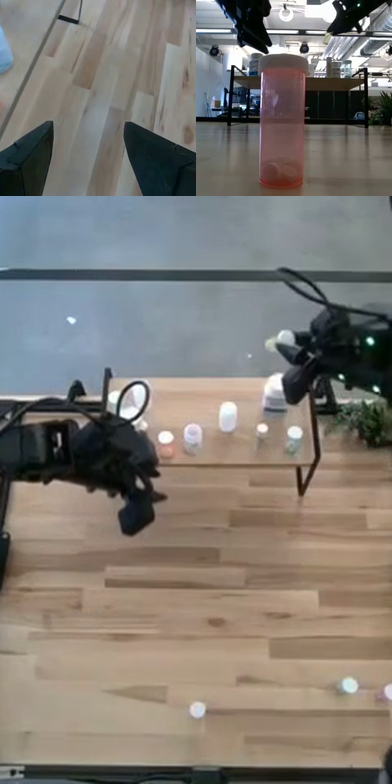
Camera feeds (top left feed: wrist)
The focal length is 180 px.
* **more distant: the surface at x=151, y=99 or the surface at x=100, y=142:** the surface at x=151, y=99
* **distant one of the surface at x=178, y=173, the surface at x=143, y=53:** the surface at x=143, y=53
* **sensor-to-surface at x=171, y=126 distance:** 0.348 m
